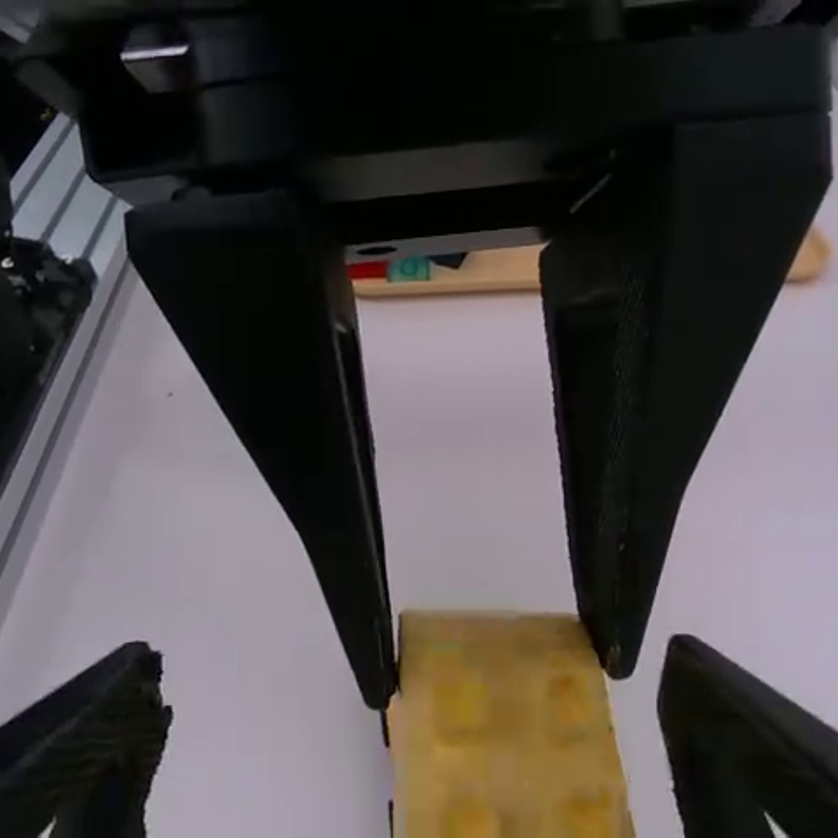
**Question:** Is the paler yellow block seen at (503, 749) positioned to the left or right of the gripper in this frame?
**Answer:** right

